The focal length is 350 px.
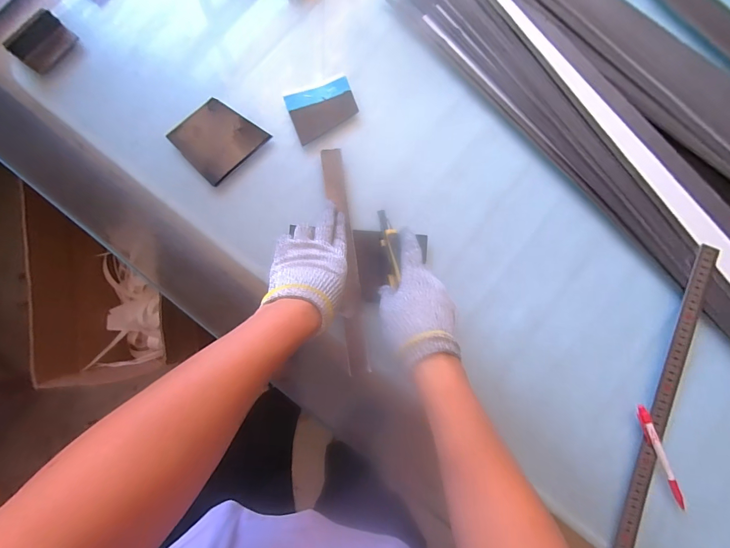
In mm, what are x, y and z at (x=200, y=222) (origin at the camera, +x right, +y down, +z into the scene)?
(-216, -68, 466)

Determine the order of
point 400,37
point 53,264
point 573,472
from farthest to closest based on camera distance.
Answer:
point 53,264 > point 400,37 > point 573,472

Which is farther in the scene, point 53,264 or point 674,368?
point 53,264

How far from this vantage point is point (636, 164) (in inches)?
19.24

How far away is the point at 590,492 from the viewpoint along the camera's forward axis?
45.3 centimetres

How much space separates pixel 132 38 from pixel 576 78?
0.624 m

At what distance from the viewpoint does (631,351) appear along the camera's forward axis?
0.478 meters

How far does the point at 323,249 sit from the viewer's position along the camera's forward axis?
0.397 m

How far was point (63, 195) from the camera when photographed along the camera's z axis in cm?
45.2

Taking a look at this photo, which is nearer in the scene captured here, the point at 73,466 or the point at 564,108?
the point at 73,466

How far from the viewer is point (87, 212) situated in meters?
0.452

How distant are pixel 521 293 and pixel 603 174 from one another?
0.200m

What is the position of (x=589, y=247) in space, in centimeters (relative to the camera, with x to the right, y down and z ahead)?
(31.0, -3.7, 48.8)

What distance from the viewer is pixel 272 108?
19.31 inches

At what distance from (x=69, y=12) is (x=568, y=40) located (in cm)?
70.2

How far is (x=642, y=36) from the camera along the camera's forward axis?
51.4 centimetres

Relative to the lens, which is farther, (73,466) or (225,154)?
(225,154)

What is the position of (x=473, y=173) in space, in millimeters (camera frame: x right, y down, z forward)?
(151, -139, 492)

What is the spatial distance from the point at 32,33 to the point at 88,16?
7.2cm

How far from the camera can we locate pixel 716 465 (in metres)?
0.490

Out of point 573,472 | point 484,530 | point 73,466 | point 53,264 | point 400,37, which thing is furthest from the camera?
point 53,264

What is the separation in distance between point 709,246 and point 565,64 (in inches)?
12.55

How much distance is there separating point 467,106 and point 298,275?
34.4 centimetres
